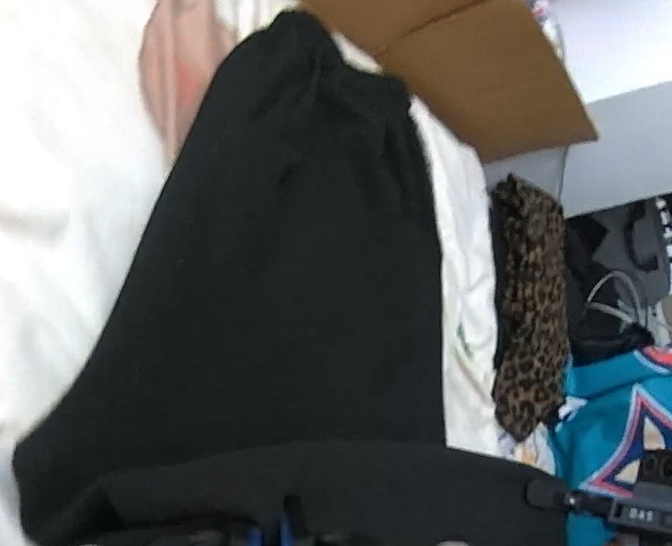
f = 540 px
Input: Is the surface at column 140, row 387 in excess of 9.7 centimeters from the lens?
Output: yes
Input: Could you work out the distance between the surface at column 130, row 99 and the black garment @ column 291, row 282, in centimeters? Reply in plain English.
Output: As the crow flies, the surface at column 130, row 99 to the black garment @ column 291, row 282 is 15.4 centimeters.
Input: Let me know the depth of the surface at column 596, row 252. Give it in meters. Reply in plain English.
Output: From where the picture was taken, the surface at column 596, row 252 is about 1.066 meters away.
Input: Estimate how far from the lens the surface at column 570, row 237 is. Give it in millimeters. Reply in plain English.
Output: In this image, the depth of the surface at column 570, row 237 is roughly 869 millimeters.
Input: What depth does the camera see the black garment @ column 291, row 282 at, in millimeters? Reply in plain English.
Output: The black garment @ column 291, row 282 has a depth from the camera of 349 millimeters.
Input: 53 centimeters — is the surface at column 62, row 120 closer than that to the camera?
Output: yes
